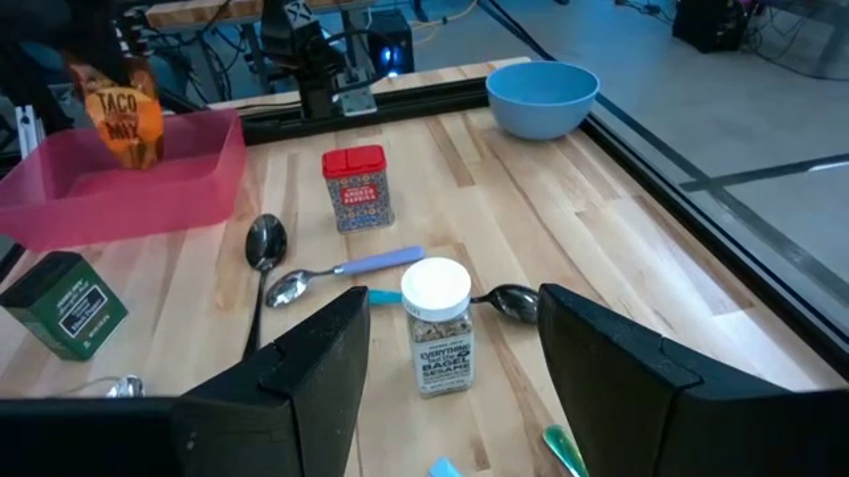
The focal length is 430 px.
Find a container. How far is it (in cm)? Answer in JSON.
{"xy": [352, 166], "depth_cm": 44.1}
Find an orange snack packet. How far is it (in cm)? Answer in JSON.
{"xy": [122, 106], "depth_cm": 44.9}
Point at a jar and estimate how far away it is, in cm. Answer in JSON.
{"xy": [438, 280], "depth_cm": 27.9}
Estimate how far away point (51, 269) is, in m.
0.355
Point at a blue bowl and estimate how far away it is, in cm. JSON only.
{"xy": [544, 92], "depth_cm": 64.1}
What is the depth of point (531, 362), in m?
0.349
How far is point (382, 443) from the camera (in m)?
0.309
